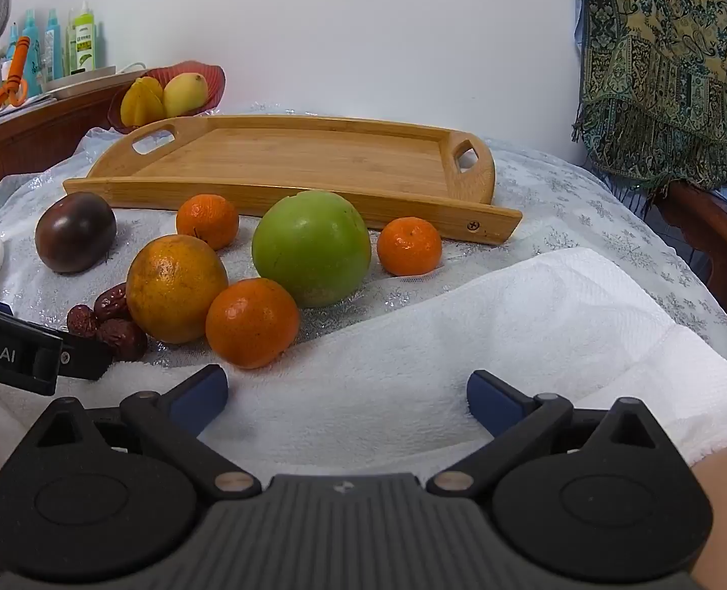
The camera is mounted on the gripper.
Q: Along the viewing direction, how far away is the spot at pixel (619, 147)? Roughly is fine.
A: 21 inches
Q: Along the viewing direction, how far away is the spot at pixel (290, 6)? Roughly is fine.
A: 23 inches
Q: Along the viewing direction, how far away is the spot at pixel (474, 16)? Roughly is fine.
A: 22 inches
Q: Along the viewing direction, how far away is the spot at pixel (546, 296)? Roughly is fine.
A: 8 inches
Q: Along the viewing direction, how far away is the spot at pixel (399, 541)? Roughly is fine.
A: 2 inches
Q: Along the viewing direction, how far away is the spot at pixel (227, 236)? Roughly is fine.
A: 9 inches
